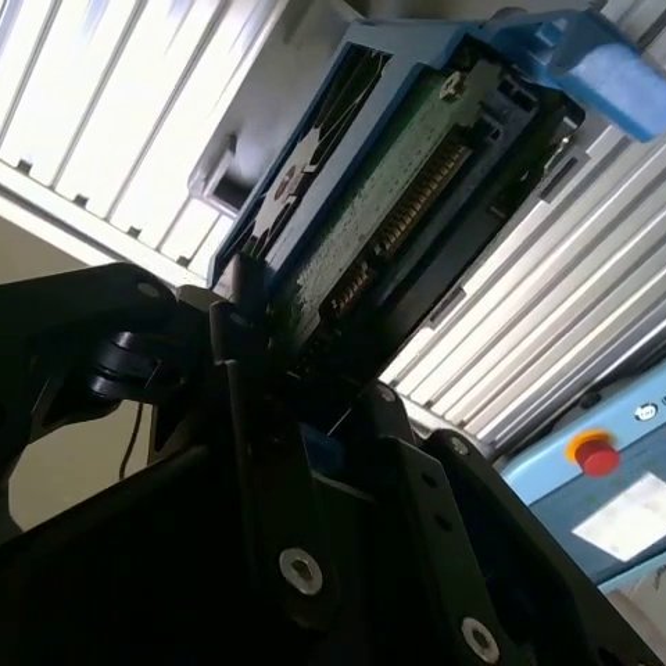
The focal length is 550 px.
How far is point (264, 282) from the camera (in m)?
0.142
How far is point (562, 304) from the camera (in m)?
0.419
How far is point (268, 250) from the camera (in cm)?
15.5
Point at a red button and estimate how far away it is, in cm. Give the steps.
Position in the image: (598, 458)
Edge pixels: (587, 441), (608, 474)
Size in pixels = sqrt((608 - 587)**2 + (474 - 441)**2) = 39 px
True size ~ 3.0 cm
Depth = focal length * true size / size in pixels = 550 * 3.0 / 39 = 42.3 cm
